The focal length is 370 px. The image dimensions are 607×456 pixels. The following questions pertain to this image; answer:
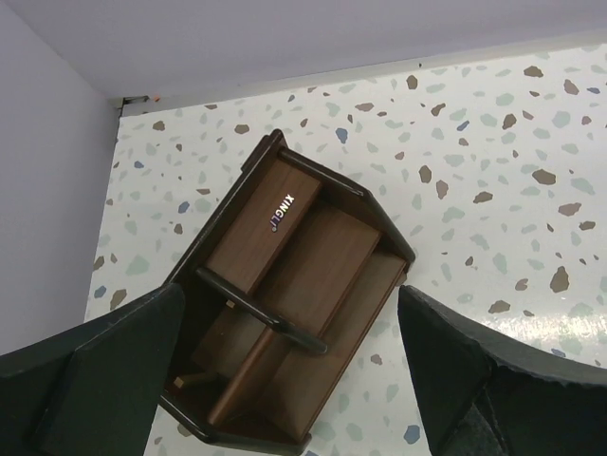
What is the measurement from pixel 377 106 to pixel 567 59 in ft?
0.69

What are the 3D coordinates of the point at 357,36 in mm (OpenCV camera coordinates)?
(56, -229, 433)

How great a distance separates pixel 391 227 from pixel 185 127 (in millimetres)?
317

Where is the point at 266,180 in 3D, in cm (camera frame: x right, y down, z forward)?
(-3.1, -3.7, 26.7)

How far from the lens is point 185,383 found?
0.810 ft

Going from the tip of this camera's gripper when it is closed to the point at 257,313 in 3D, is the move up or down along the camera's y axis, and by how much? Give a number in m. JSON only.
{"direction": "down", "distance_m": 0.027}

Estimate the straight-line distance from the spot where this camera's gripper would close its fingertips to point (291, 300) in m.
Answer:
0.13

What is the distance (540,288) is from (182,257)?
11.98 inches

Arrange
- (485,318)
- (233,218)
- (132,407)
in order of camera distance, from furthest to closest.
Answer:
(485,318), (233,218), (132,407)

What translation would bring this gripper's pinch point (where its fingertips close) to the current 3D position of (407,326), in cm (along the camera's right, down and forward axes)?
(4.4, 1.0, -1.4)

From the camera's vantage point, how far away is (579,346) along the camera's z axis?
1.009 feet

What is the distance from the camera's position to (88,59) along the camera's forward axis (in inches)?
17.98

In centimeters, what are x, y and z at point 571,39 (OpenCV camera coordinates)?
(29.0, -21.2, 40.5)

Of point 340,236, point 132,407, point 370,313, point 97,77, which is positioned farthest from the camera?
point 97,77

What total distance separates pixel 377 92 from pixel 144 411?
405mm

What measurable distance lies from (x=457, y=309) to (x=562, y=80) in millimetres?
274

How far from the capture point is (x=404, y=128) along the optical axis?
407mm

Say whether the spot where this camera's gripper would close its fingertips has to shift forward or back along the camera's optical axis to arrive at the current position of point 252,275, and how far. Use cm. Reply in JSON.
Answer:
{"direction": "forward", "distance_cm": 9.8}

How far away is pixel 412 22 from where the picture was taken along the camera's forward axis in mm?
414

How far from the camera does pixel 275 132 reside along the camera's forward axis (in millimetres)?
262

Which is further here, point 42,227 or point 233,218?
point 42,227

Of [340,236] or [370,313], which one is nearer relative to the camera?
[340,236]

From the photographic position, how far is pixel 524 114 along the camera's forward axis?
15.19 inches

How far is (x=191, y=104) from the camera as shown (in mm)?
489

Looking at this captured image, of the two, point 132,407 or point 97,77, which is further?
point 97,77

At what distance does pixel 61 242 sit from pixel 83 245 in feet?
0.08

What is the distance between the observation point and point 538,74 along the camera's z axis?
1.306 feet
